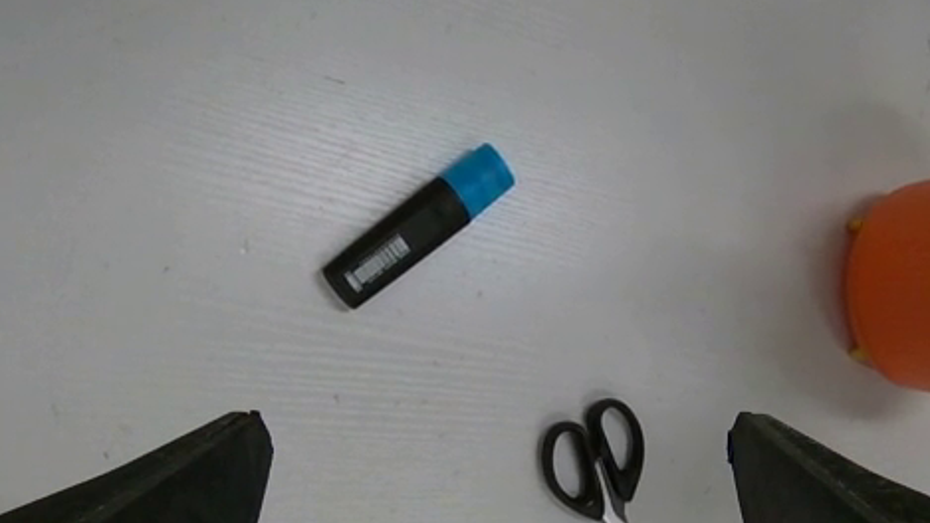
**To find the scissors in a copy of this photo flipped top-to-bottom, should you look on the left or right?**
right

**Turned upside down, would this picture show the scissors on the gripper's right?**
no

